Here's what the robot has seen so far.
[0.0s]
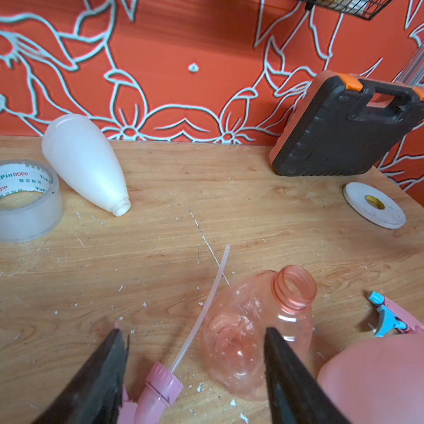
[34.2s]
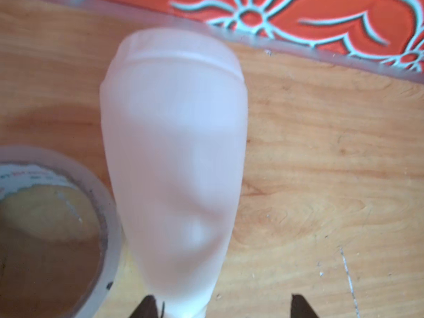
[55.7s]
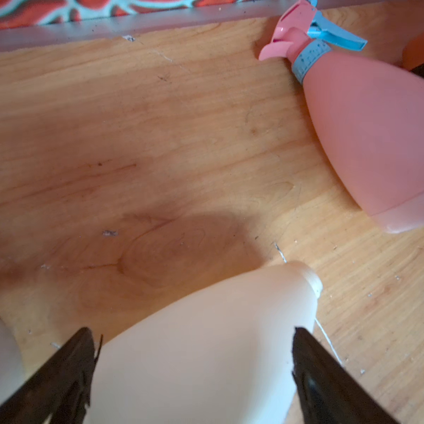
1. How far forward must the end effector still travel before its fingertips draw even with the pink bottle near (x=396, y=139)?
9.3 centimetres.
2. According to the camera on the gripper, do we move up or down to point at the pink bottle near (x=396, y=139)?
Up.
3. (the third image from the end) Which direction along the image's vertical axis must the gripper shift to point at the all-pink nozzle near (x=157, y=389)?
Down.
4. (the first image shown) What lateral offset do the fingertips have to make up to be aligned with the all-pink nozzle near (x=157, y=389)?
Left by 3.1 centimetres.
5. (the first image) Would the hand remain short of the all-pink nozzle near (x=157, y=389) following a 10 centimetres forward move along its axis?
No.
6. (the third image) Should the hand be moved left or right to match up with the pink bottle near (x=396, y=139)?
Right.
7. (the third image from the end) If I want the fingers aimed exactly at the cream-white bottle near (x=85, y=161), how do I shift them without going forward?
Left by 13.2 centimetres / up by 0.4 centimetres.
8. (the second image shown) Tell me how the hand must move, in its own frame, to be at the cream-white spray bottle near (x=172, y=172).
Left by 2.5 centimetres / up by 3.9 centimetres / forward by 3.5 centimetres.
